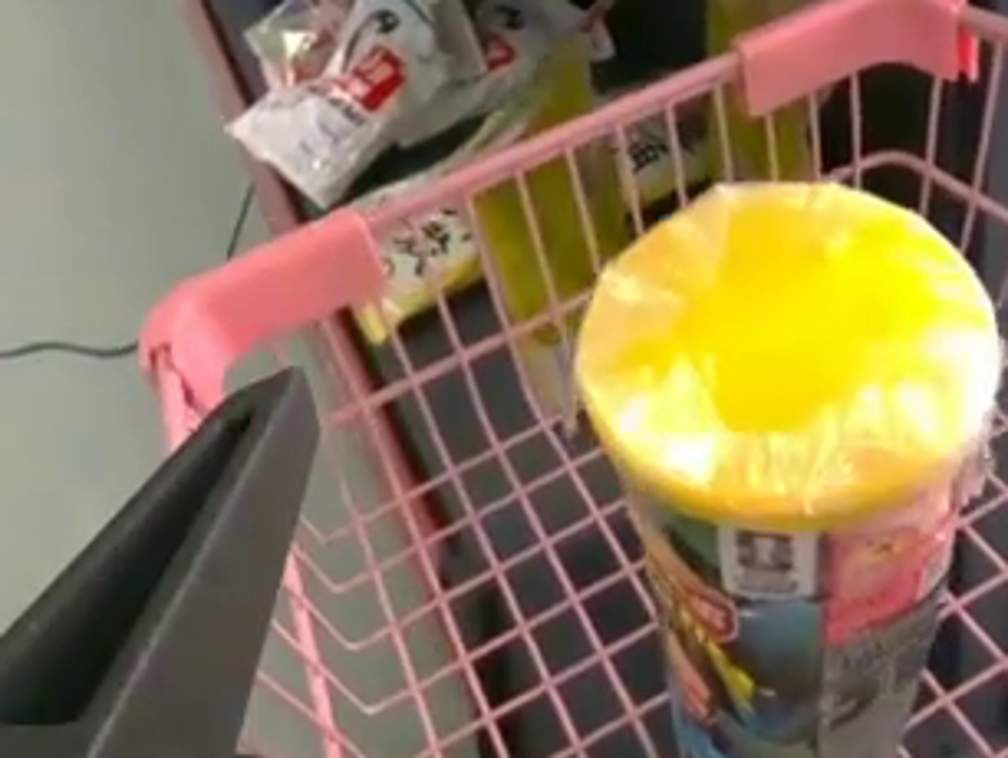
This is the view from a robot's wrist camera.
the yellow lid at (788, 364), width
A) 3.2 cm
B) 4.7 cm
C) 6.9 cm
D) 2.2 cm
C
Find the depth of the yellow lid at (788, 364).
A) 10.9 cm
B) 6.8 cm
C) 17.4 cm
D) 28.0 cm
C
